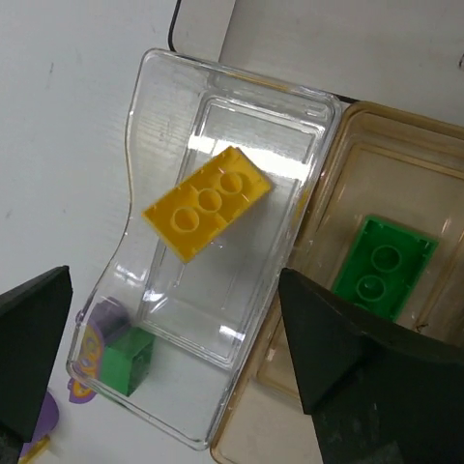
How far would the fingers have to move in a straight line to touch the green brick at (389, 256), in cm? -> 10.4 cm
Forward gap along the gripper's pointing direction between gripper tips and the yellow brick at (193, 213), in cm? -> 4.6 cm
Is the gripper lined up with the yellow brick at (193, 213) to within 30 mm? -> yes
